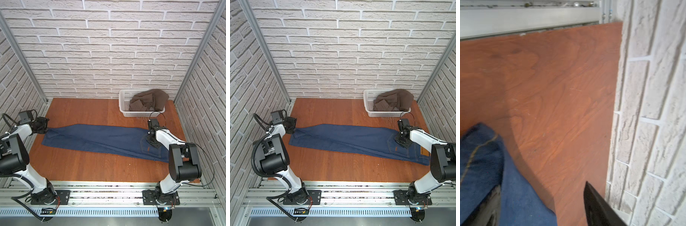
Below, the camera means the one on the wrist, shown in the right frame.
### i need the depth for the wall seen at 669,117
Maybe 14.7 inches.

### Which of the surface at 569,88 and the surface at 660,154 is the camera farther from?
Probably the surface at 660,154.

### Which is nearer in depth, the surface at 581,196 or the surface at 505,93?
The surface at 505,93, I think.

### i need the depth for the surface at 547,143
Close to 8.2 inches.

### Guess how far the surface at 550,55 is from the lens.
The depth is 6.9 inches.

### Distance of the surface at 598,162 from the lens?
Roughly 17.2 inches.

